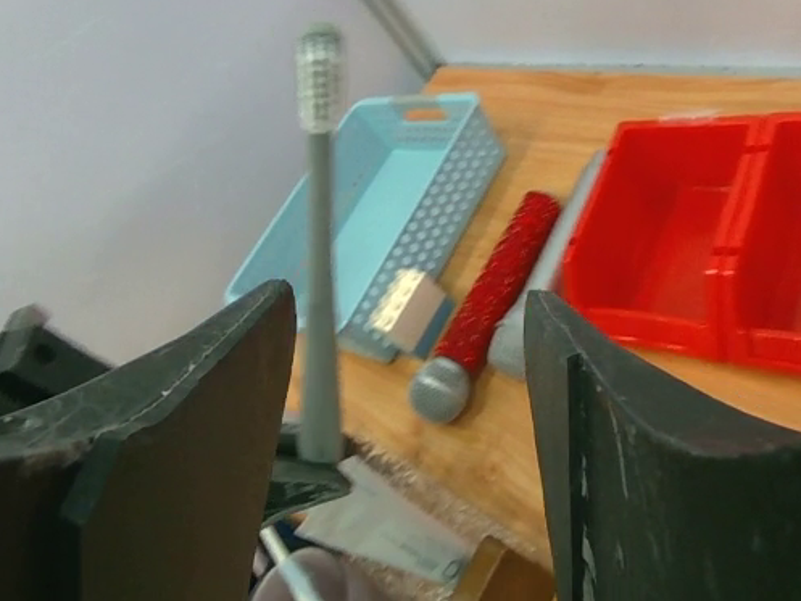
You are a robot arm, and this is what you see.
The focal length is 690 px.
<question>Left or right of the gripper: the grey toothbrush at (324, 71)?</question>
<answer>left</answer>
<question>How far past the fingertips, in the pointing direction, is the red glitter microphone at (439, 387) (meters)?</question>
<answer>about 0.171 m</answer>
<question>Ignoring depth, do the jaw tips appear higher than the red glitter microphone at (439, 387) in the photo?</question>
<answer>yes</answer>
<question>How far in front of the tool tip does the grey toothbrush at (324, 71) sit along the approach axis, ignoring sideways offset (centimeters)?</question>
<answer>about 3.3 cm</answer>
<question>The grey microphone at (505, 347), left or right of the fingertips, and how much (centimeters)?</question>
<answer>6.2 cm to the right</answer>
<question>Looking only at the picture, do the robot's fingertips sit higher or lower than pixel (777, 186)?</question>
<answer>lower</answer>
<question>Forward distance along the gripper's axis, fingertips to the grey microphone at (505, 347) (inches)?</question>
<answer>about 7.6 in</answer>
